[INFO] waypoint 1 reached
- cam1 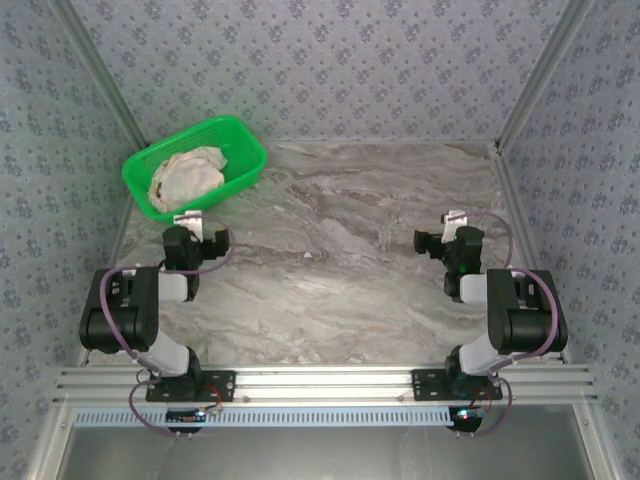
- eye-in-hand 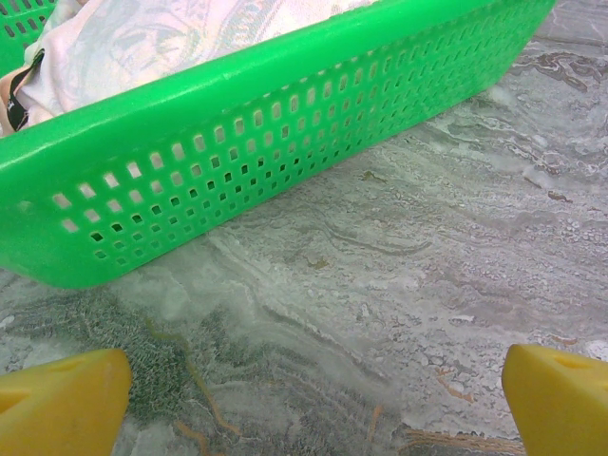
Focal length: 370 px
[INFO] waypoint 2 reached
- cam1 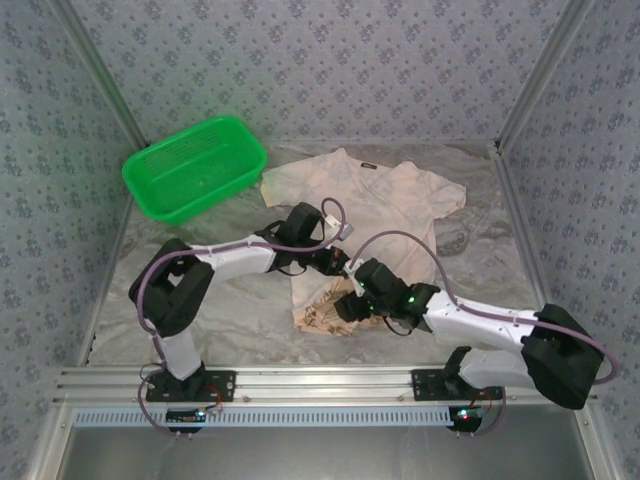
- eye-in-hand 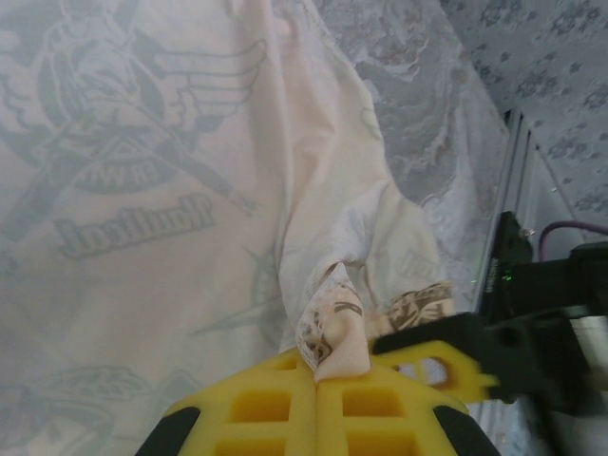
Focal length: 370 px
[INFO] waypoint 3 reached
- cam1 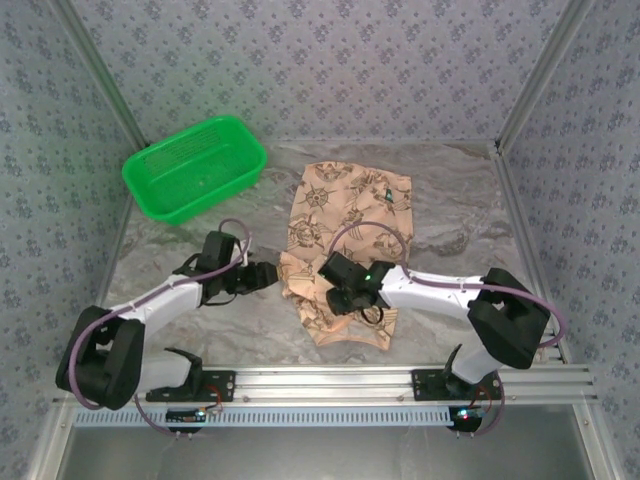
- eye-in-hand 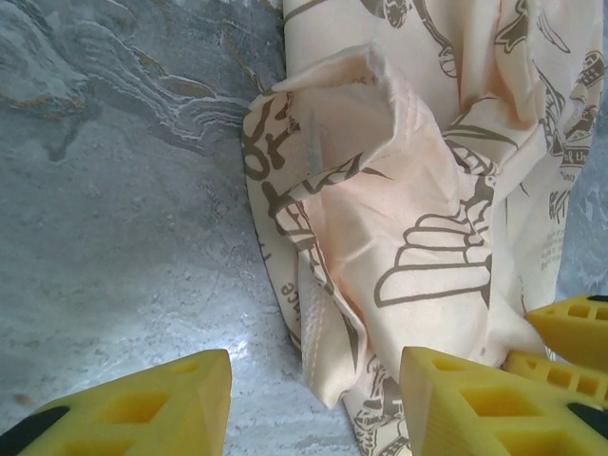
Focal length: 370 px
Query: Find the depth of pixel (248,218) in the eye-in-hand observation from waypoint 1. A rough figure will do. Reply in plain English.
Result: 7 inches, roughly.
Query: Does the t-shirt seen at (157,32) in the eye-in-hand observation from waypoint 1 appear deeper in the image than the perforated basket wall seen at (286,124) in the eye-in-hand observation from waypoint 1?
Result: Yes.
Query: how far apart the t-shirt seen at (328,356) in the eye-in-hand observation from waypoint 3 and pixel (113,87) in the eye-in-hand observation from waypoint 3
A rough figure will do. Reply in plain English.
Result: I get 4 inches.
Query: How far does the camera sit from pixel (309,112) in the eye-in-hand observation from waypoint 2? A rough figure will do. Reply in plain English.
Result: Depth: 9 inches.
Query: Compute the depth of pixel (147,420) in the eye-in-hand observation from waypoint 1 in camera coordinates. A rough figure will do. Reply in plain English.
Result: It's about 5 inches away.
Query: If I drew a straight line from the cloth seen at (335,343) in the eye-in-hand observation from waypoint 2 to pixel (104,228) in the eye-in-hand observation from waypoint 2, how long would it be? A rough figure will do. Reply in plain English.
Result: About 5 inches, straight-line.
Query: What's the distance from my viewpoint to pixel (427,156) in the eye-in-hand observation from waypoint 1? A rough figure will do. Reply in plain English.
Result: It's about 8 inches away.
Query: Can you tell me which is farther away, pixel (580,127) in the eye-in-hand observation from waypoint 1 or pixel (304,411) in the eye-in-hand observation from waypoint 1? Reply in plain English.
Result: pixel (580,127) in the eye-in-hand observation from waypoint 1
